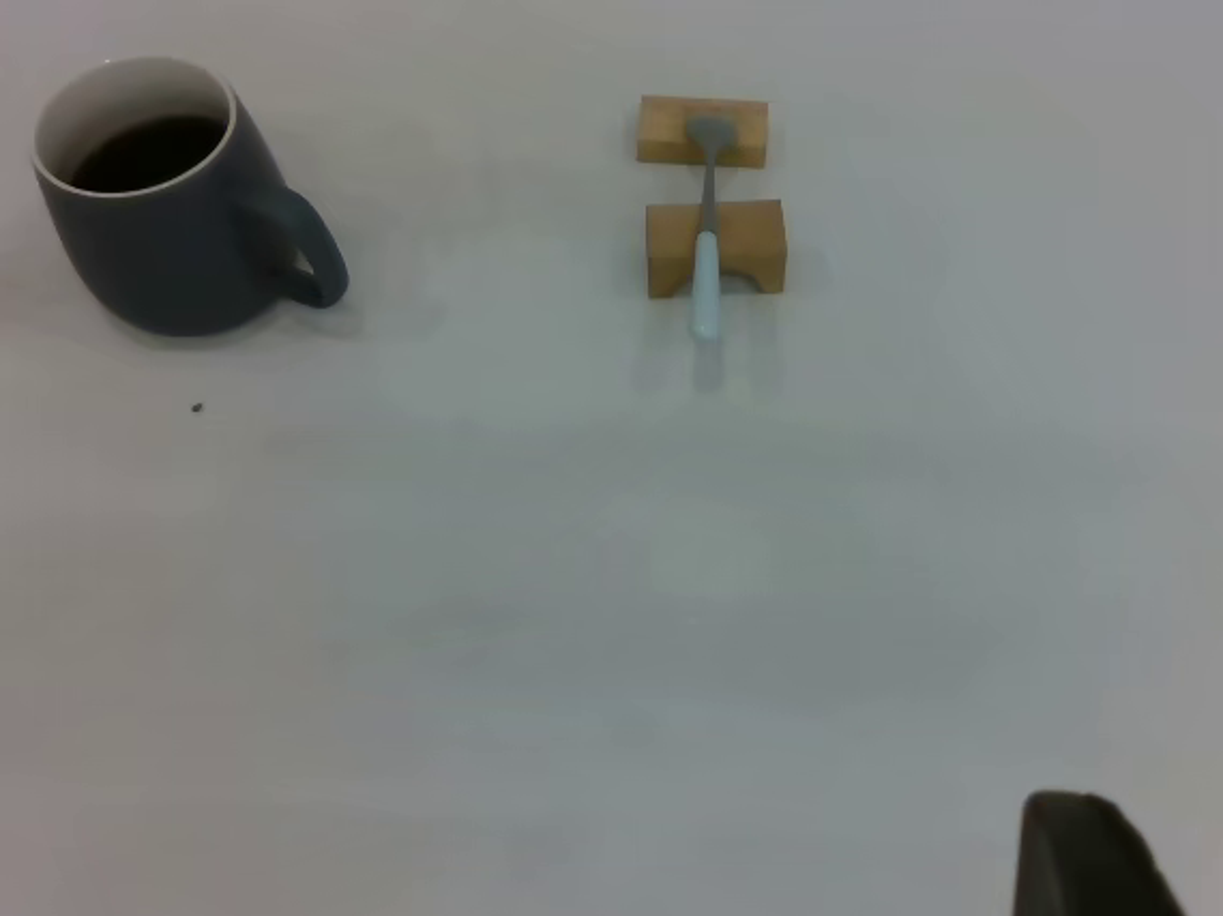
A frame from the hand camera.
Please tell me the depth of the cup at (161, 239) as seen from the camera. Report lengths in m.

0.517 metres

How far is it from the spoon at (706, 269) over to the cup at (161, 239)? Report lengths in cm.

21.9 centimetres

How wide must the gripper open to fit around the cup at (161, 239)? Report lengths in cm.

9.5 centimetres

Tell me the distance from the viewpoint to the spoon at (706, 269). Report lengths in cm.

55.6 centimetres

